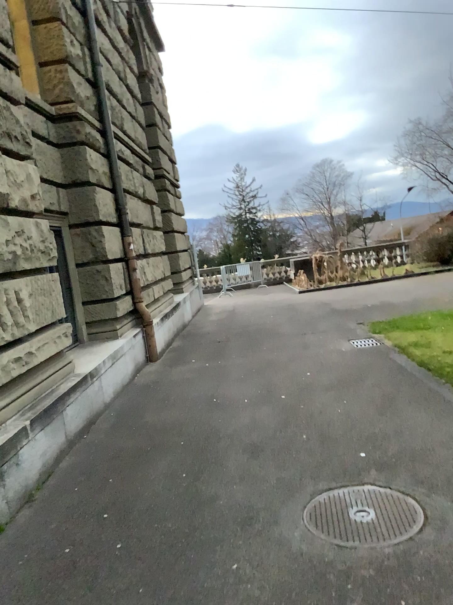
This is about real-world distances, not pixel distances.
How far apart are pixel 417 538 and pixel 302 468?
1.04 m

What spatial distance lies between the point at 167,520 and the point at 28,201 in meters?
2.92

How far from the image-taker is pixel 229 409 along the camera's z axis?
4.92m

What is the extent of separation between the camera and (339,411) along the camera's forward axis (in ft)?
14.6

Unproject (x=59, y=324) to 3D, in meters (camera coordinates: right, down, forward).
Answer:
(-1.58, 0.26, 4.76)

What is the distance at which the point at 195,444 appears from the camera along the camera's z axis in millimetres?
4074

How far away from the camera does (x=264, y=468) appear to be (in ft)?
11.5

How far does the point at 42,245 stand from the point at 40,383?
1.25 m

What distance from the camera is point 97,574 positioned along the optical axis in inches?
97.8

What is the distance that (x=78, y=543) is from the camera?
2775 millimetres

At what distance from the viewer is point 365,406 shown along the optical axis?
14.8 ft

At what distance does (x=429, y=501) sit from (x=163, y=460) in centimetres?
189

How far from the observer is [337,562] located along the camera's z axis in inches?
93.5

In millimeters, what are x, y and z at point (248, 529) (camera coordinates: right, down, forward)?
(122, 1277, 2752)

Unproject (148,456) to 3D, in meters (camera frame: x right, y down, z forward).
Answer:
(-0.60, 1.24, 3.91)

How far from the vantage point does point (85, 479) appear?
3582 millimetres
